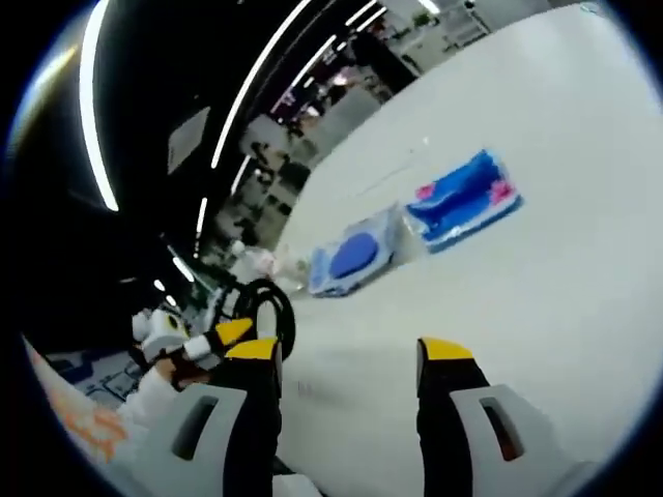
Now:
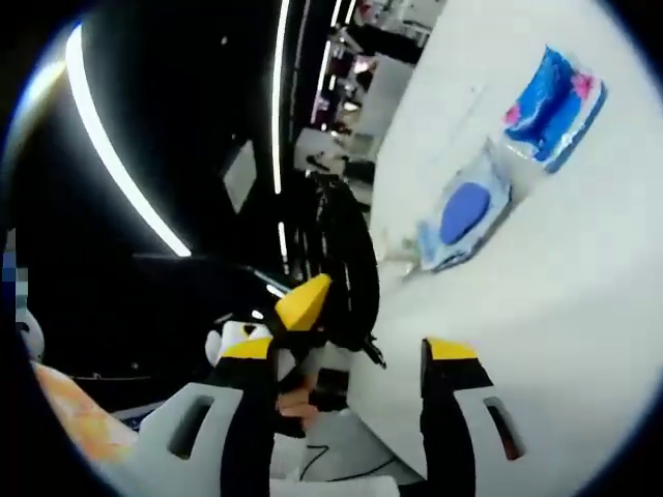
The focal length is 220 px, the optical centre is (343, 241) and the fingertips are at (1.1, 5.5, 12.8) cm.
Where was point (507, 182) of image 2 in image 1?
[391, 248]
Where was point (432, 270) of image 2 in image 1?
[315, 295]
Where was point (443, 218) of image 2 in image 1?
[337, 255]
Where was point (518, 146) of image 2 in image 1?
[412, 222]
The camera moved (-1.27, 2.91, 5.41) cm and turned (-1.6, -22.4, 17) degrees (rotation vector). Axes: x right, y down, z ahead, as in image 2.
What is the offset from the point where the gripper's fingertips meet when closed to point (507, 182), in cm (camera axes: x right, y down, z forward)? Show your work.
Same point in image 1: (391, 248)
Lens distortion: too large to triangulate
Depth ≈ 17.8 cm
Right of the camera ≈ 17.2 cm
Down from the camera ≈ -6.2 cm
Offset = (right, down, depth) - fingertips = (17.2, -6.2, 17.8) - (1.1, 5.5, 12.8) = (16.1, -11.7, 5.0) cm
Would the fingertips close on that exact spot? no
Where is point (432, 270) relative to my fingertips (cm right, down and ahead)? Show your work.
Same point in image 1: (315, 295)
Lens distortion: too large to triangulate
Depth ≈ 34.7 cm
Right of the camera ≈ 15.0 cm
Down from the camera ≈ 4.9 cm
Offset = (right, down, depth) - fingertips = (15.0, 4.9, 34.7) - (1.1, 5.5, 12.8) = (13.9, -0.6, 21.9) cm
Would the fingertips close on that exact spot? no
